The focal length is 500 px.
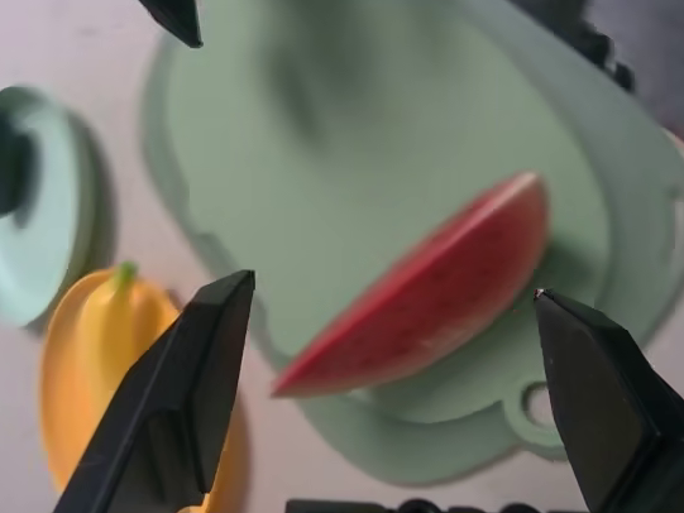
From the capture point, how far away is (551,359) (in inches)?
4.28

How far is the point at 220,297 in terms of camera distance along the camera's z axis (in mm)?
104

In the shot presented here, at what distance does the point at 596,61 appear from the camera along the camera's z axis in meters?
0.206

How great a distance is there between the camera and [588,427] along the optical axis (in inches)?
3.64

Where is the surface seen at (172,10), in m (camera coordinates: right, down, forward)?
(-0.078, -0.114, 0.235)

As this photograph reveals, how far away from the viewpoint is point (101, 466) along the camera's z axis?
0.068m

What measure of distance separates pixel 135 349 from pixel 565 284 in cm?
27.8

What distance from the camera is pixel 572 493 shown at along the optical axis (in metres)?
0.200

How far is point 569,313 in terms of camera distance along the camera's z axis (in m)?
0.103

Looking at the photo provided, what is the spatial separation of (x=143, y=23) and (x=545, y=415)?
1.231 feet

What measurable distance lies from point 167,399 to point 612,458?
0.075 metres

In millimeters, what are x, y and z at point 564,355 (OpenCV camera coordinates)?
(47, 21, 104)

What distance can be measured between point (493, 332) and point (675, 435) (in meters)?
0.144

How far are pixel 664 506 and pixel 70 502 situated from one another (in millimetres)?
87

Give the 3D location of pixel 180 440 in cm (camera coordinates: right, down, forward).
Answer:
(-2.6, 3.0, 8.1)

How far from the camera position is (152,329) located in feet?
1.150

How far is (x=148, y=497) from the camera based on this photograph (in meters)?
0.076
